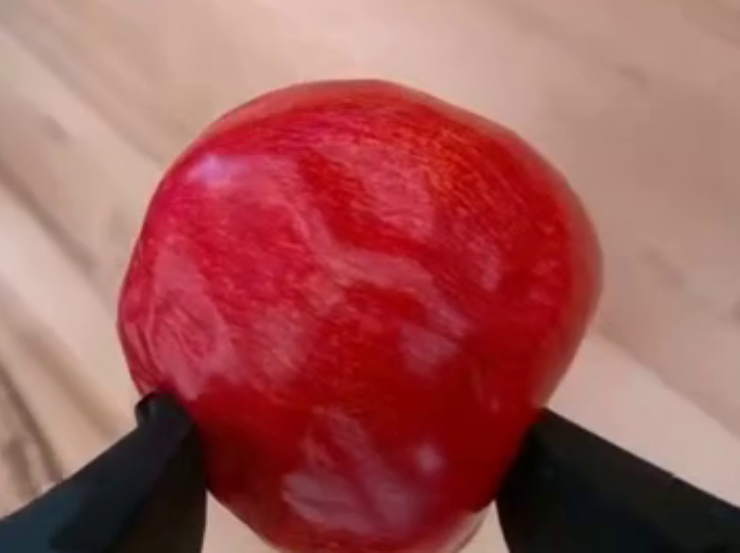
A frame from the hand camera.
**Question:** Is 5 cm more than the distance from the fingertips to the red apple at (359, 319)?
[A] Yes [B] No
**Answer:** [A] Yes

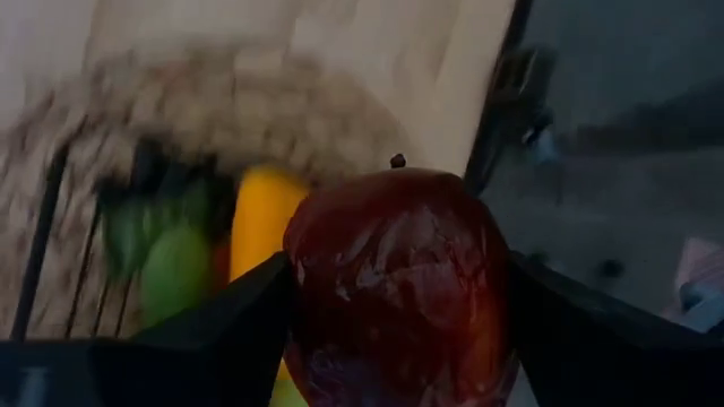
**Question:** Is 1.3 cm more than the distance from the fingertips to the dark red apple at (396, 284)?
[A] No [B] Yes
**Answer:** [A] No

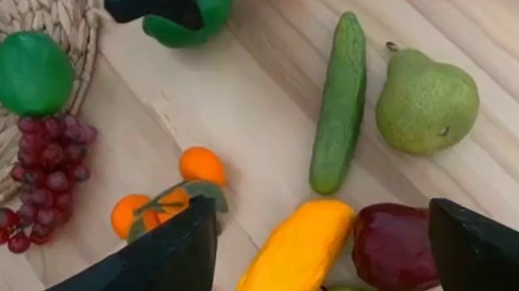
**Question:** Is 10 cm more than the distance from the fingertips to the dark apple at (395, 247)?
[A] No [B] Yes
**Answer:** [A] No

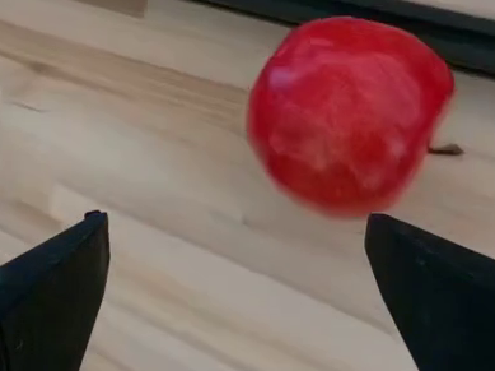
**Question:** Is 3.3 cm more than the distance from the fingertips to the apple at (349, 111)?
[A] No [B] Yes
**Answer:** [A] No

